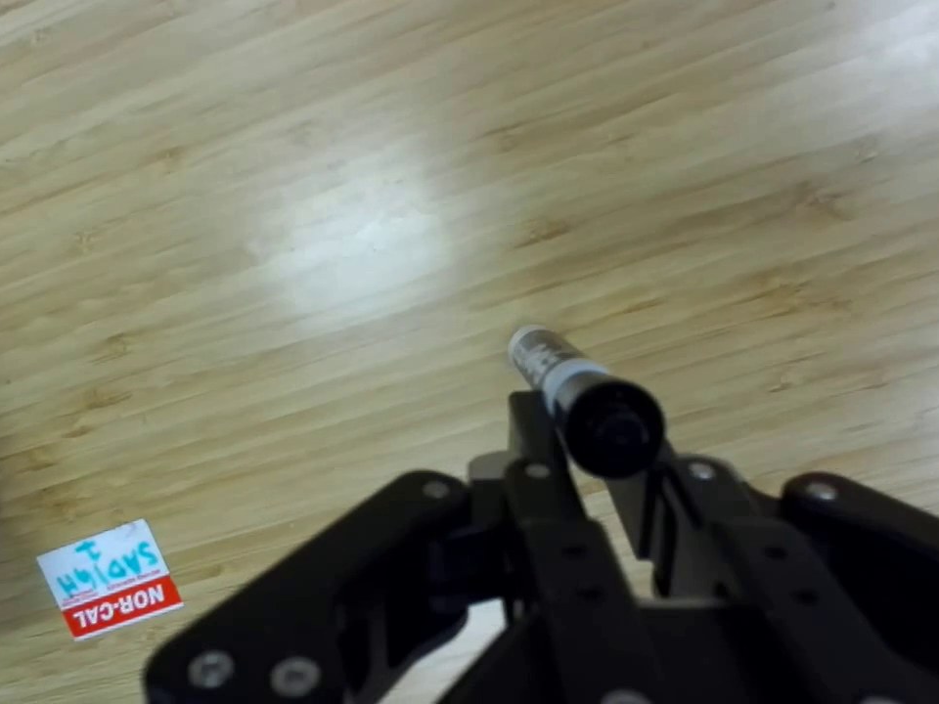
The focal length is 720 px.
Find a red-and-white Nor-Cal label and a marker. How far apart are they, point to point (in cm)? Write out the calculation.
Red-and-white Nor-Cal label: pixel (106, 573), depth ≈ 28.0 cm
Marker: pixel (605, 414), depth ≈ 13.6 cm
Gap in the image plane ≈ 18.0 cm
Depth gap = 28.0 - 13.6 = 14.4 cm
Distance = sqrt(gap in the image plane^2 + depth gap^2) = sqrt(18.0^2 + 14.4^2) = 23.1 cm
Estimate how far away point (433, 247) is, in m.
0.237
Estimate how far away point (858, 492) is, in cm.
12.0
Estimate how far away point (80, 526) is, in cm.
27.7
